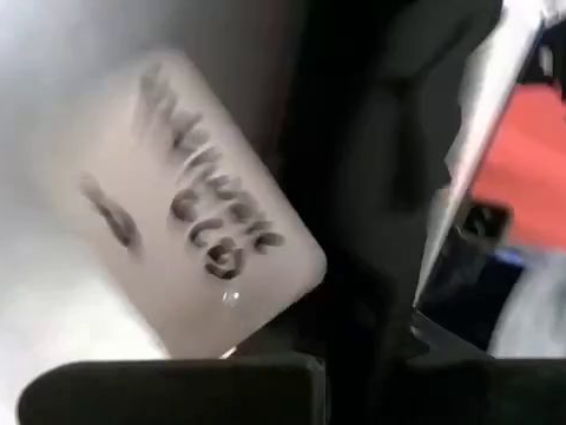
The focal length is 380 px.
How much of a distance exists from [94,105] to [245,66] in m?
0.057

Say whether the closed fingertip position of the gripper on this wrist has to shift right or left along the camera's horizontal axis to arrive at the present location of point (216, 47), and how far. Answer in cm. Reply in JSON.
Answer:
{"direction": "left", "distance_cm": 3.8}

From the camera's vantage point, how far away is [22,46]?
0.317 feet

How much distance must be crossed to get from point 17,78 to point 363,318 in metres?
0.101

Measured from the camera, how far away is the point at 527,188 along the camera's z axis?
1.791 meters

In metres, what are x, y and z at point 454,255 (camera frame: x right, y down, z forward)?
(0.175, 0.044, 0.380)

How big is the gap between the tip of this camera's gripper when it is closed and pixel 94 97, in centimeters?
8.7

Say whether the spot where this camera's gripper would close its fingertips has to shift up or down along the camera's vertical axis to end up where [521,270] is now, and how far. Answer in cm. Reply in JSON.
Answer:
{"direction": "down", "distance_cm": 8.3}

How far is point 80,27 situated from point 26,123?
0.096ft

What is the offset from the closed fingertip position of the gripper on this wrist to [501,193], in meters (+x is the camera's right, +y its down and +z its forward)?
(1.092, -0.118, 1.765)

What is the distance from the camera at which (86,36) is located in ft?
0.348

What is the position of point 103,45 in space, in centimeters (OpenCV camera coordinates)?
(-5.0, -4.7, 10.9)

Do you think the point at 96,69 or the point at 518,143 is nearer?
the point at 96,69

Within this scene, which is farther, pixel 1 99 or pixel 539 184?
pixel 539 184

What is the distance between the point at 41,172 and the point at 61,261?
28 millimetres

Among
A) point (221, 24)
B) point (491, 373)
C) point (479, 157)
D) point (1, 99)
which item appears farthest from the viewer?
point (479, 157)

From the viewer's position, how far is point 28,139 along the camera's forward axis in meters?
0.103

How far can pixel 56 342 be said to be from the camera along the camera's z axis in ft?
0.407

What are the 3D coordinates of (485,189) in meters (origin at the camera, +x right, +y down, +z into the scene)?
(1.052, -0.119, 1.930)

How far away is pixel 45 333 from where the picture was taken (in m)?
0.121

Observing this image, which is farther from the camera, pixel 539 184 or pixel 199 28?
pixel 539 184

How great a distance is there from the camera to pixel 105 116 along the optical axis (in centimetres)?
11.5

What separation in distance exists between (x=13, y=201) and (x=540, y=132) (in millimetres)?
2139

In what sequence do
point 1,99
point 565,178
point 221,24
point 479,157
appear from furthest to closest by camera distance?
point 565,178
point 479,157
point 221,24
point 1,99

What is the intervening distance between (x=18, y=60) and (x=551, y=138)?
2124 millimetres

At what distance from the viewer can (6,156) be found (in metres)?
0.101

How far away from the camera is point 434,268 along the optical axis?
388mm
